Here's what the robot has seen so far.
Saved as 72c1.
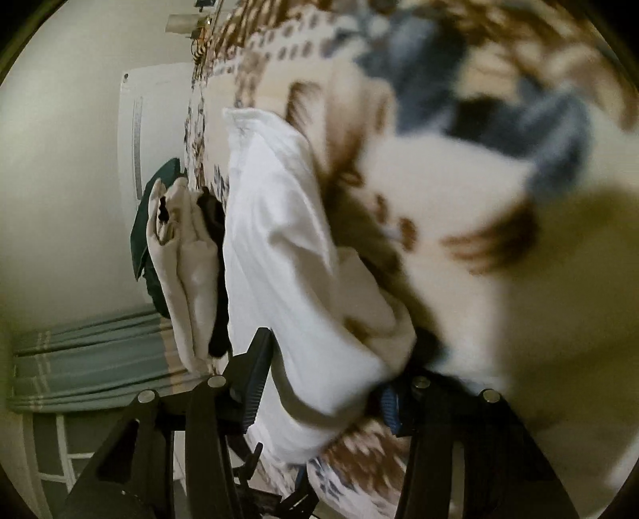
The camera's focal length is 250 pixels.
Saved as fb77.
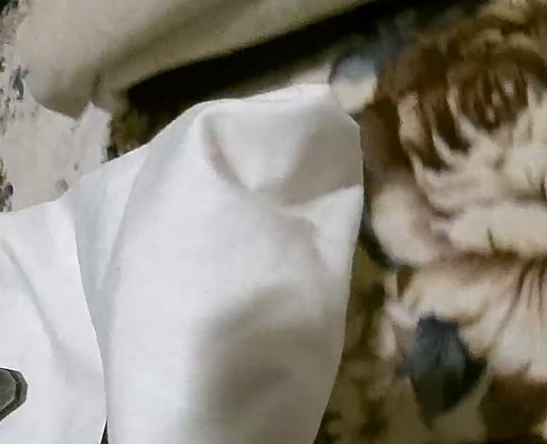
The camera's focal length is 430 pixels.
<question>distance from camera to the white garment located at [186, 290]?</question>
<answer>7 centimeters</answer>
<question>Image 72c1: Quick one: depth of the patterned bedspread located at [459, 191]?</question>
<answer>6 centimeters</answer>
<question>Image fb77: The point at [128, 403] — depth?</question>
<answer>7 centimeters</answer>
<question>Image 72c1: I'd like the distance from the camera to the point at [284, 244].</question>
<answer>10 centimeters</answer>
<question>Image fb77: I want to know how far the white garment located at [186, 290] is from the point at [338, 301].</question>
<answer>3 centimeters</answer>
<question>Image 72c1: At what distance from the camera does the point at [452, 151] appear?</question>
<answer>6 centimeters</answer>
